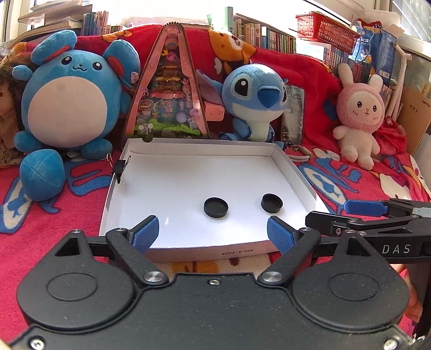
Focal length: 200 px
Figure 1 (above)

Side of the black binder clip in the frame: left.
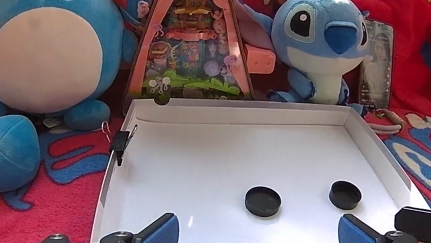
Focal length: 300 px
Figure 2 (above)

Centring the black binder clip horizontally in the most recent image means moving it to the right.
